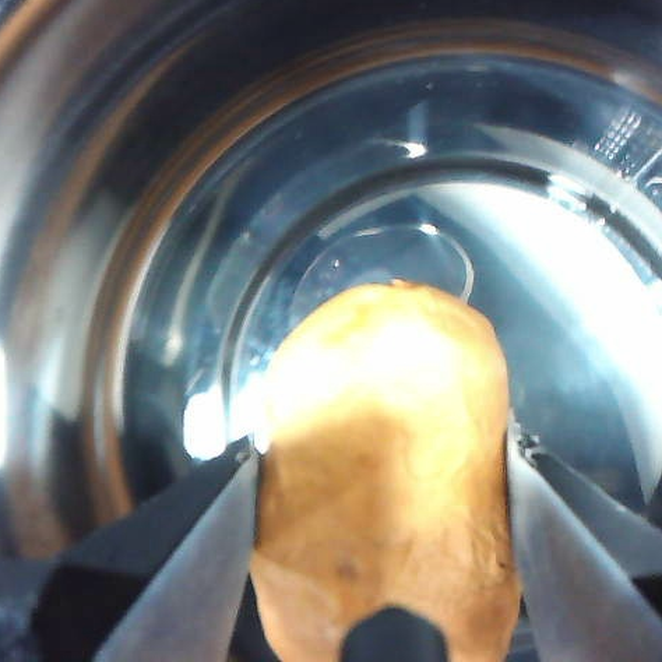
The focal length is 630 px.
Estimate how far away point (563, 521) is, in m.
0.10
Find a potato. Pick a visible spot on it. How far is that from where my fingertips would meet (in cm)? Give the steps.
Where the fingertips would meet: at (383, 445), depth ≈ 13.4 cm
Potato: at (383, 493), depth ≈ 11.7 cm
Forward = object depth - fingertip depth = 11.7 - 13.4 = -1.7 cm
Right of the fingertips ≈ 0.0 cm
Down from the fingertips ≈ 0.6 cm
Total distance = √(forward² + right² + down²) = √((-1.7)² + 0.0² + 0.6²) = 1.8 cm
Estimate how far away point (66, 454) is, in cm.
15.5
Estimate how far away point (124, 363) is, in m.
0.16
